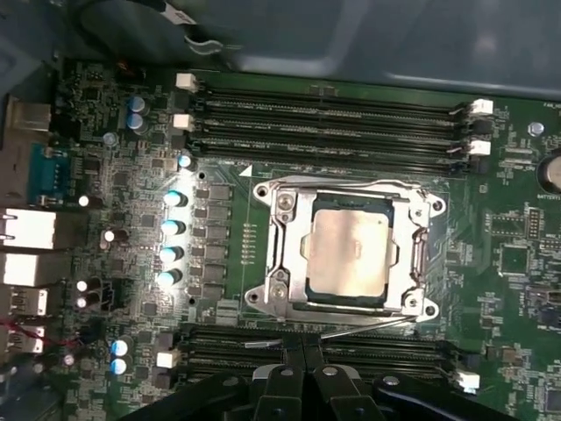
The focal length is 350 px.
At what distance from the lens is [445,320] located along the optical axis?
0.607 feet

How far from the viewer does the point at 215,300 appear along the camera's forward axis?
18.1cm

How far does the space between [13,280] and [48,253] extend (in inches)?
0.67

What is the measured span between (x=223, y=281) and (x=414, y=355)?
108 millimetres

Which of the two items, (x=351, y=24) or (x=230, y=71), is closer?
(x=351, y=24)

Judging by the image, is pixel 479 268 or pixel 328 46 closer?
pixel 328 46

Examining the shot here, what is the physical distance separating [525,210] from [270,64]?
158mm

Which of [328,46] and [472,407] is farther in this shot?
[328,46]

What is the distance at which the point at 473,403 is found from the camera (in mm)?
92

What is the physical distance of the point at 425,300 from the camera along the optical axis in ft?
0.599

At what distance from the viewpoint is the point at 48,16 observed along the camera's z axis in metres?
0.134

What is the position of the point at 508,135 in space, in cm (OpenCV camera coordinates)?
(12.6, -4.3, 18.8)

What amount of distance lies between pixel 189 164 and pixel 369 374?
14.0cm

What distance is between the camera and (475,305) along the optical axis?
7.31 inches

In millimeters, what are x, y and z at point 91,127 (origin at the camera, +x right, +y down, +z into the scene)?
(-99, -46, 182)

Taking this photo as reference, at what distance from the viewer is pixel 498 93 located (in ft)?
0.615

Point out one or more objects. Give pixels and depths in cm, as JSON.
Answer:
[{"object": "thin metal locking lever", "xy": [372, 325], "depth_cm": 18.2}, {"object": "pale silver cpu", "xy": [350, 254], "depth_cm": 17.7}, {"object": "silver cpu cover", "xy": [289, 256], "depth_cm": 17.8}]

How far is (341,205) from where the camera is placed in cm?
18.3
